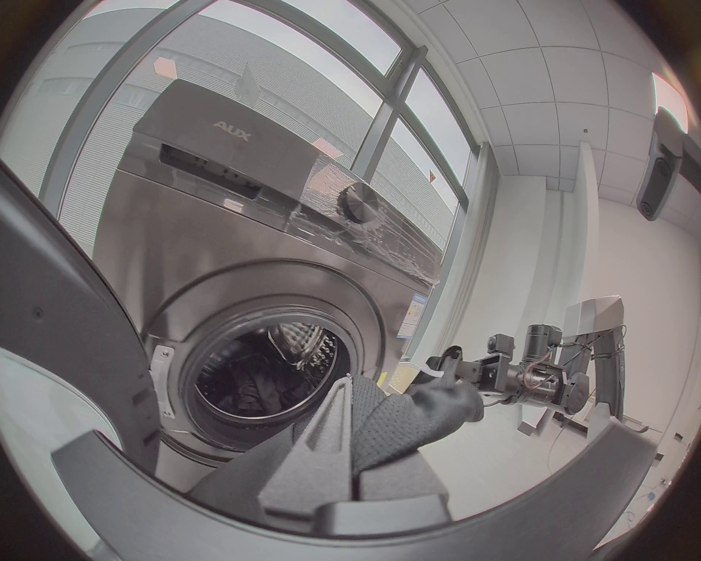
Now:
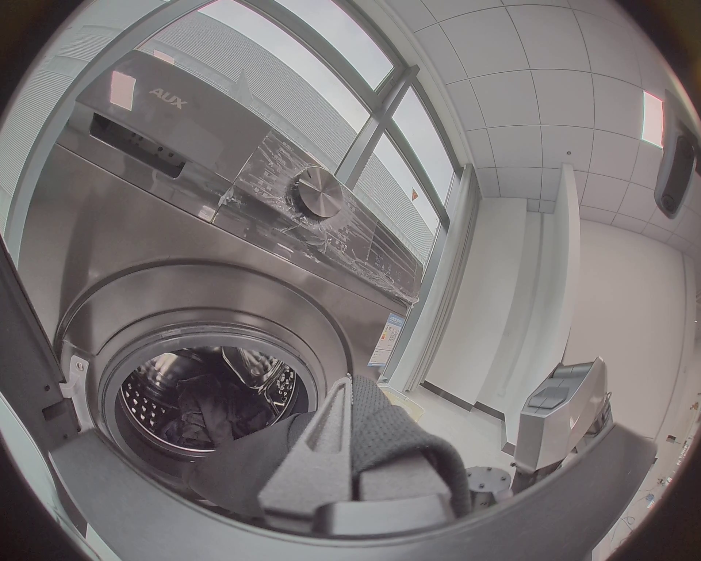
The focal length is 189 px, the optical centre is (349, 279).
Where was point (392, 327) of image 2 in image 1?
[416, 305]
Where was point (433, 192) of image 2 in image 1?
[450, 173]
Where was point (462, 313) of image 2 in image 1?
[482, 293]
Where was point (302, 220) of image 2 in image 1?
[350, 224]
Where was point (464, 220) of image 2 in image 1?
[483, 200]
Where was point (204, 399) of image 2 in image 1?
[257, 374]
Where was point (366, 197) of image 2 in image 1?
[386, 182]
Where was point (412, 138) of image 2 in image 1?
[426, 120]
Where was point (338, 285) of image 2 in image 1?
[376, 271]
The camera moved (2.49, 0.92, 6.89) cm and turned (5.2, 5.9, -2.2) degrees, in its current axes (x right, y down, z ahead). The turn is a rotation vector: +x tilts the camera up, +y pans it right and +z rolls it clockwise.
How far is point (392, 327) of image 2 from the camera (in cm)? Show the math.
Match in image 1: (416, 305)
Lens distortion: small
With the camera's turn undone = (416, 305) rotated by (-5.2, -5.9, 2.2) degrees = (394, 324)
Shift in y = 324 - 327 = -3 px, too small to triangulate
Depth ≈ 35.5 cm
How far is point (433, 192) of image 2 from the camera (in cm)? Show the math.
Match in image 1: (450, 173)
Lens distortion: too large to triangulate
Depth ≈ 175.9 cm
